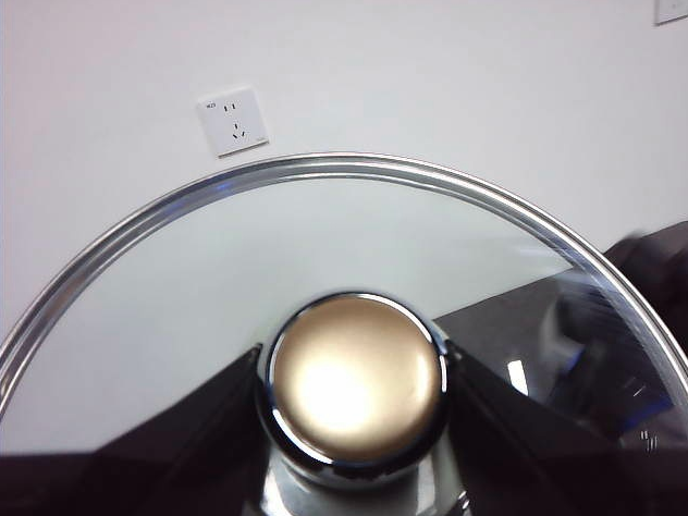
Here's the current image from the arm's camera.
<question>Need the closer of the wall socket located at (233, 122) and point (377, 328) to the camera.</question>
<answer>Point (377, 328)</answer>
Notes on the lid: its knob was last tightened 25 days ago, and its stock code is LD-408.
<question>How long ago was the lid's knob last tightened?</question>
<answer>25 days ago</answer>
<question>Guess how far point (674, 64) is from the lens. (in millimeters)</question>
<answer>Around 977 millimetres</answer>
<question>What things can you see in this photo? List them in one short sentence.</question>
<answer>I can see a clear round lid with a metal rim and a gold-topped knob, a white wall with a socket, and some dark blurry things.</answer>
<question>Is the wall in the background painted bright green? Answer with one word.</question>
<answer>No</answer>
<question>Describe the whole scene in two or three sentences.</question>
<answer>A clear, round lid with a shiny metal rim fills the lower part of the view, with a knob in the middle that has a gold-coloured top. Behind it is a plain white wall with a socket on it. Dark, blurry shapes can be seen on the right and along the bottom.</answer>
